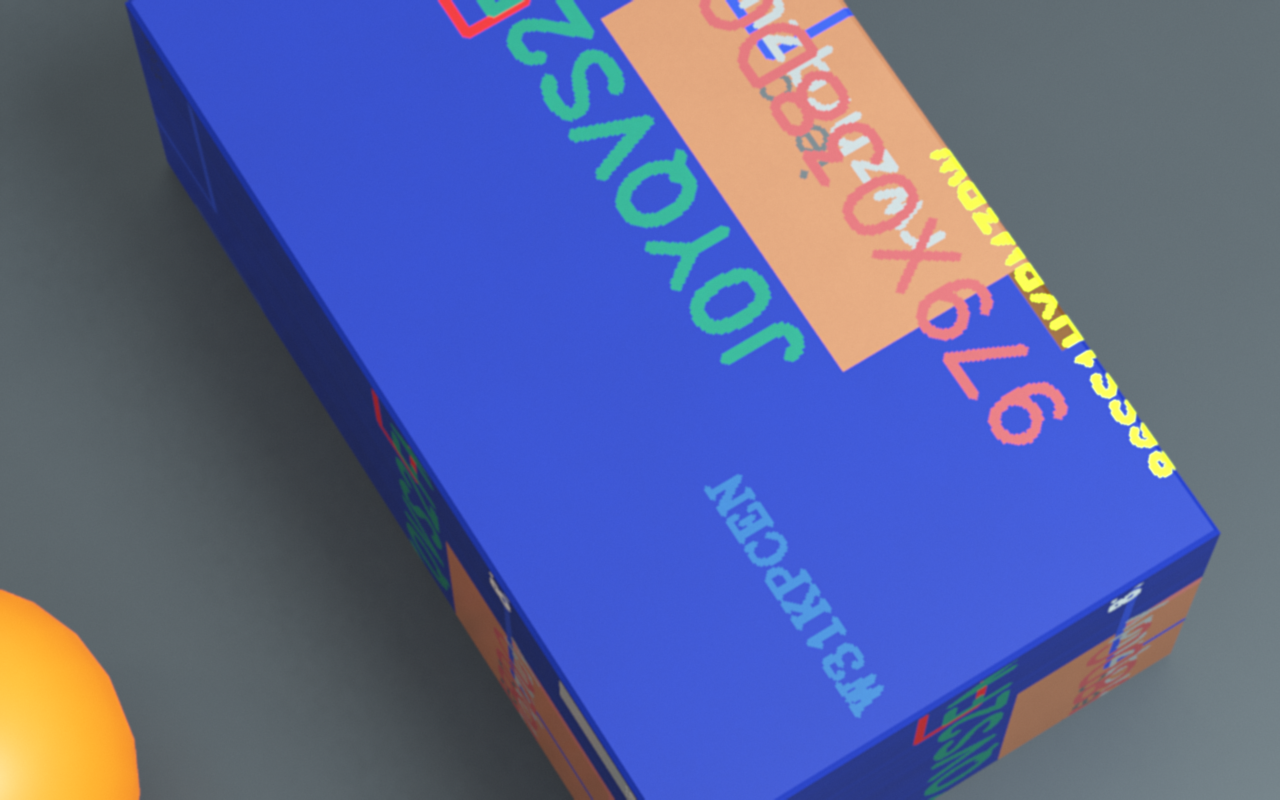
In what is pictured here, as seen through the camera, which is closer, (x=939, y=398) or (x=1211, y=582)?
(x=939, y=398)

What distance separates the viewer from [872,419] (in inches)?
23.80

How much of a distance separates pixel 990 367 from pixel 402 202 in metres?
0.090

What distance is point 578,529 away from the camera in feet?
1.964

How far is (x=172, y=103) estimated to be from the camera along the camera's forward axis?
2.100 feet

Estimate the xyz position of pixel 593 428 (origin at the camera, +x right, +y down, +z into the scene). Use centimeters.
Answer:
(-0.7, 0.4, 60.4)

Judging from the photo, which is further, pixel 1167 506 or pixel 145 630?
pixel 145 630

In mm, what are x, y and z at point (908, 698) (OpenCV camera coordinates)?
(38, 42, 590)

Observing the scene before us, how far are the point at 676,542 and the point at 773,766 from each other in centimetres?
3.6

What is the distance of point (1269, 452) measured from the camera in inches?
26.31

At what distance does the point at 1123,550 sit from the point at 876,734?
4.5 cm

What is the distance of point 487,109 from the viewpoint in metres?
0.621

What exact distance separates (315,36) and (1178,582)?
0.500 ft

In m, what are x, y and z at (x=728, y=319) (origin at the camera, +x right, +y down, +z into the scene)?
(0.013, -0.012, 0.610)

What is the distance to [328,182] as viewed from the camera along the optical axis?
617mm

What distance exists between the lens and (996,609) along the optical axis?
59.5 centimetres

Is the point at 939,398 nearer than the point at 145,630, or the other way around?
the point at 939,398

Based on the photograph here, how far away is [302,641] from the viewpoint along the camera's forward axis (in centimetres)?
65.7

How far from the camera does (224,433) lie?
66.9cm

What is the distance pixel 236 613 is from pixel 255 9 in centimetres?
9.8
